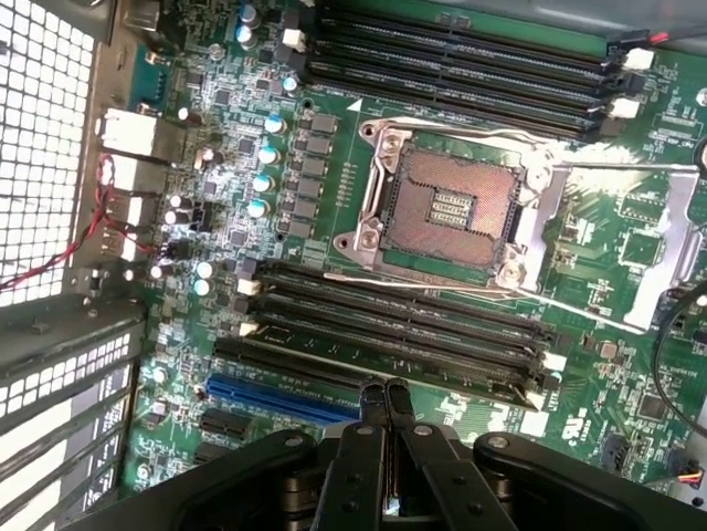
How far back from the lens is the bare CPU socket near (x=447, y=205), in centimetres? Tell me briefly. The bare CPU socket near (x=447, y=205) has a depth from the camera of 20.9 cm.
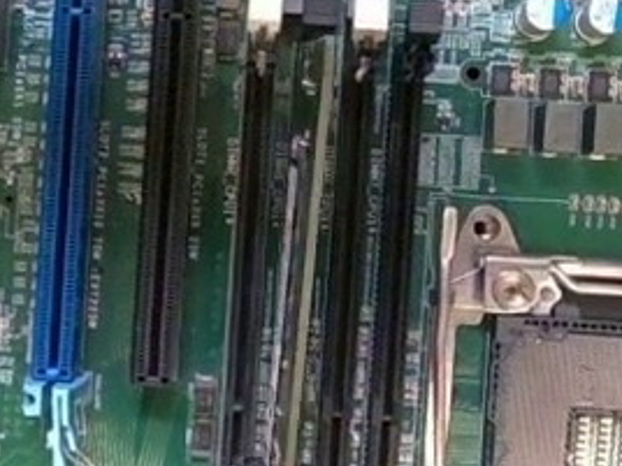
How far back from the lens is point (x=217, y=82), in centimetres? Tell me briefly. Point (x=217, y=82) has a depth from the camera of 19.3 cm.
